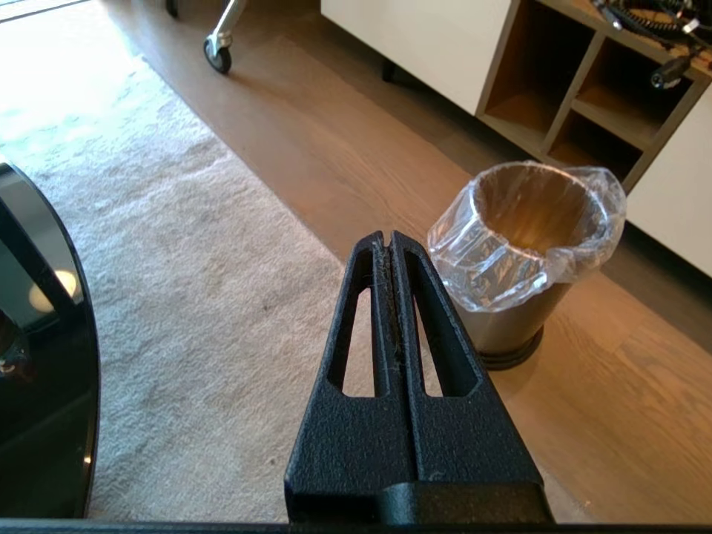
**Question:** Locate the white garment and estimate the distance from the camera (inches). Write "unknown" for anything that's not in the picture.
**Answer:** unknown

